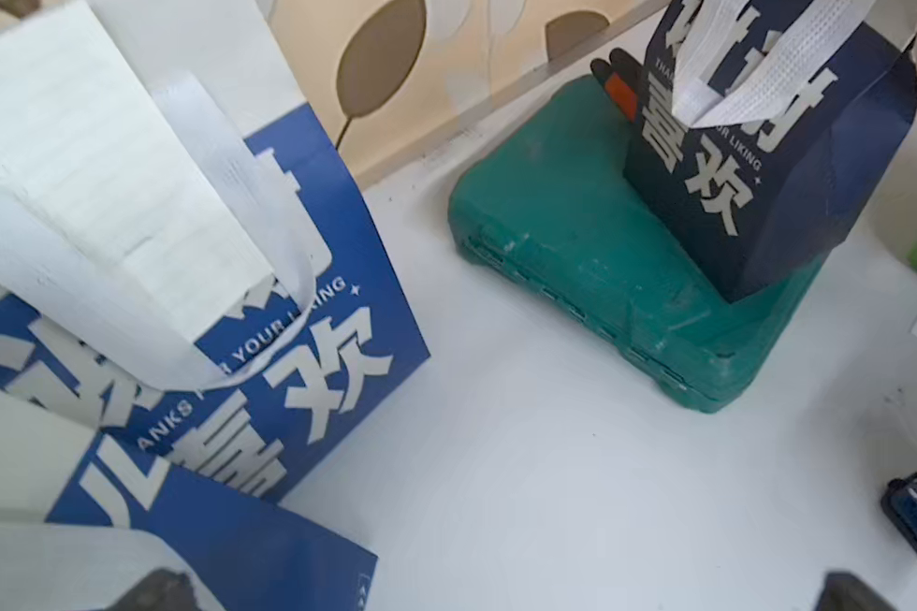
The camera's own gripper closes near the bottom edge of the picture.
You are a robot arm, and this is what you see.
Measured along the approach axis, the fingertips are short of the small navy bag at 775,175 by 0.238 meters.
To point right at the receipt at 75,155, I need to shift 0.174 meters to the left and 0.005 meters up.
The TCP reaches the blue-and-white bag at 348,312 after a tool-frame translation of 0.089 meters to the left, 0.103 meters down and 0.240 meters forward.
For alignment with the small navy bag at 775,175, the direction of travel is right.
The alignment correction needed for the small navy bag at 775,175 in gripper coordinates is 0.138 meters to the right and 0.024 meters down.
